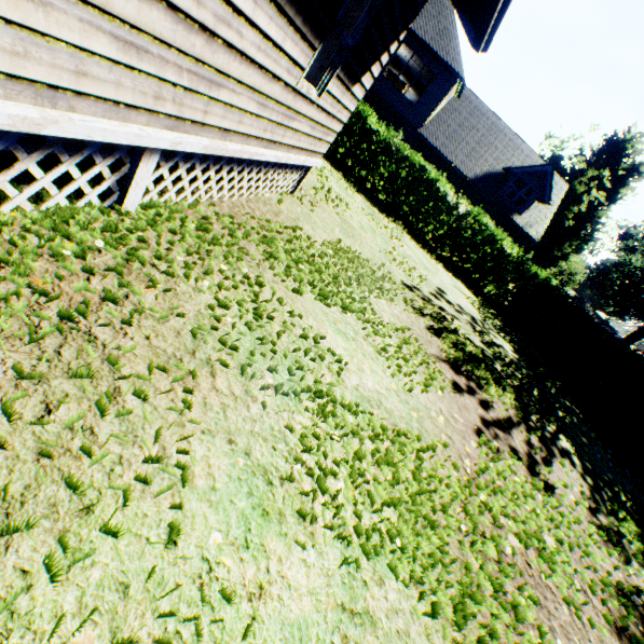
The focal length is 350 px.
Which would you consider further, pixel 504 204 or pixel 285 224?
pixel 504 204

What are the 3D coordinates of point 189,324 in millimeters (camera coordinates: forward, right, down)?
(2829, -1074, 19)

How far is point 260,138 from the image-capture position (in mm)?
4668

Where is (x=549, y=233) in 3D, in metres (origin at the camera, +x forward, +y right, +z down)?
(49.54, 33.02, -12.79)

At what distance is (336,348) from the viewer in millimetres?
4063

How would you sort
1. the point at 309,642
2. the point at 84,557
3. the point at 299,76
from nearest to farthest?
1. the point at 84,557
2. the point at 309,642
3. the point at 299,76

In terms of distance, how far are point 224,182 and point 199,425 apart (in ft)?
12.3

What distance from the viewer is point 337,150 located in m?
14.5

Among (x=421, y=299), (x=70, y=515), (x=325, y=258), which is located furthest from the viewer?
(x=421, y=299)

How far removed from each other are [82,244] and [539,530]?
18.2 ft

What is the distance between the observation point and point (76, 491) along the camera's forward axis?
1.66 metres

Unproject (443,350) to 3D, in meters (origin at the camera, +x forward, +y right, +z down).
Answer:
(6.68, 2.39, 0.55)

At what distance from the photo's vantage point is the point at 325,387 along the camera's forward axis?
3.43 meters

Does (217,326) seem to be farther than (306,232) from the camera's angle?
No

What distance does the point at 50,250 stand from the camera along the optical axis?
101 inches

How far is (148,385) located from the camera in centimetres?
230

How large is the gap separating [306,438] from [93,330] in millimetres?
1707

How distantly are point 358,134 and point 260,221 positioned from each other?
1097 centimetres

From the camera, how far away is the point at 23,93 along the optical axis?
199 centimetres

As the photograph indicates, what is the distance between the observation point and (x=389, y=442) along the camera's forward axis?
345 centimetres

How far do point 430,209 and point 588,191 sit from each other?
50.4m

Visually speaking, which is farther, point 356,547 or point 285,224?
point 285,224

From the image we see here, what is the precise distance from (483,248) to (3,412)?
52.0 ft
